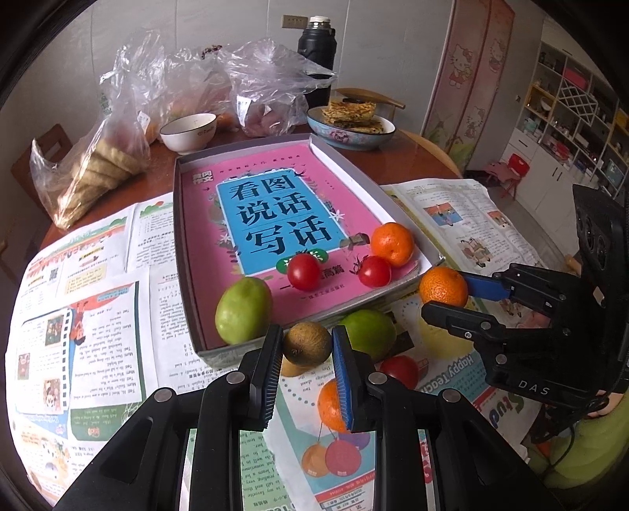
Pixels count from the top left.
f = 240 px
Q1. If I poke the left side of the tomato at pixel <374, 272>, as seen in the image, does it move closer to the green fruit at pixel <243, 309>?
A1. no

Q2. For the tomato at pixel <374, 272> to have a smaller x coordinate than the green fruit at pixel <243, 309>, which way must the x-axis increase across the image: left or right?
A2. left

